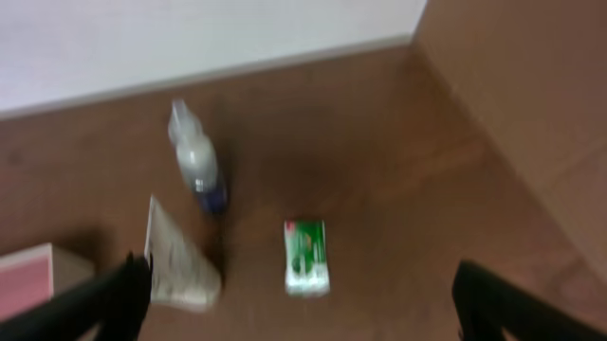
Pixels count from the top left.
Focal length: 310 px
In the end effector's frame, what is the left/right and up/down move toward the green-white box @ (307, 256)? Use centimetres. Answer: Move 0.8 cm right and 20.3 cm down.
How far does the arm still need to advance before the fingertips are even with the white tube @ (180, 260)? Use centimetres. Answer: Approx. 14.3 cm.
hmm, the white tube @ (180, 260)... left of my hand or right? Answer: The white tube @ (180, 260)? left.
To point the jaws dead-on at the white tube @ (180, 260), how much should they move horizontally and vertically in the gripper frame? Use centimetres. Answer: It's 10.8 cm left and 11.7 cm down in the gripper's frame.
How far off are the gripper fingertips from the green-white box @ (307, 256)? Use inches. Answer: My estimate: 12.7 in.
